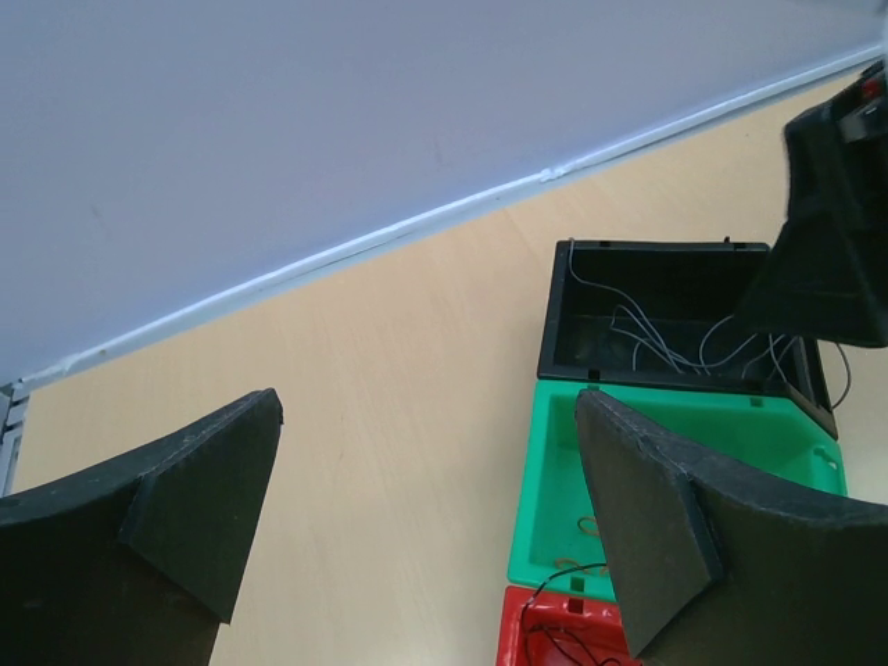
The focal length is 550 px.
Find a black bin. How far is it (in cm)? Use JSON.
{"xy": [688, 285], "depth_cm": 39.7}
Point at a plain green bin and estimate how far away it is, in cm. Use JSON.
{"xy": [766, 433], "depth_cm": 30.9}
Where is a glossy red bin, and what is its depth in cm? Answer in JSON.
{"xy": [593, 620], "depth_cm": 25.1}
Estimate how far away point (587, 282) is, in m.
0.413
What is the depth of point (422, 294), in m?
0.498
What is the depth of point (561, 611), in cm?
25.7
